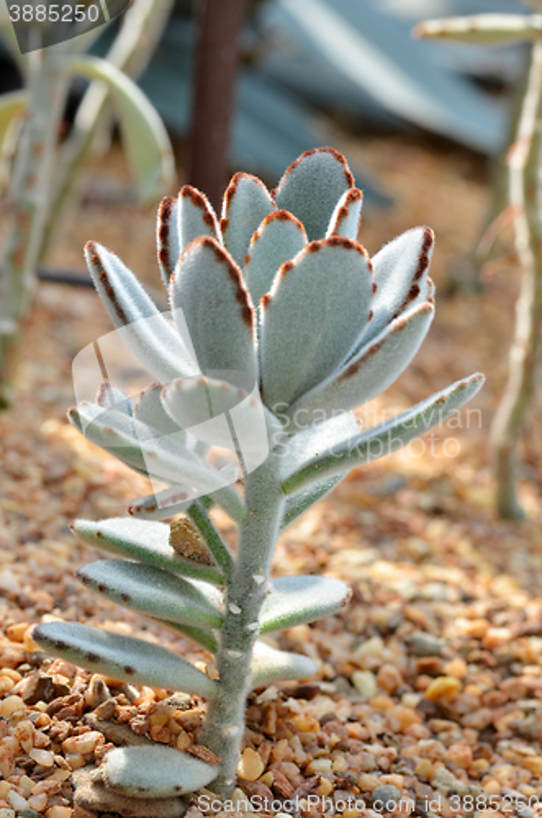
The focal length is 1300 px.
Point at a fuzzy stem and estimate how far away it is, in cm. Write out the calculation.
Pixel: (243, 619)
Edge pixels: (216, 792), (269, 455)
Span in pixels = √((269 − 216)² + (792 − 455)²) = 341 px
True span ≈ 9.7 cm
Distance = focal length × true span ÷ span in pixels = 1300 × 9.7 ÷ 341 = 37.0 cm
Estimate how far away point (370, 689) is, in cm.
46.6
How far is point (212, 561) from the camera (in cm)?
38.2
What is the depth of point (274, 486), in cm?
35.8
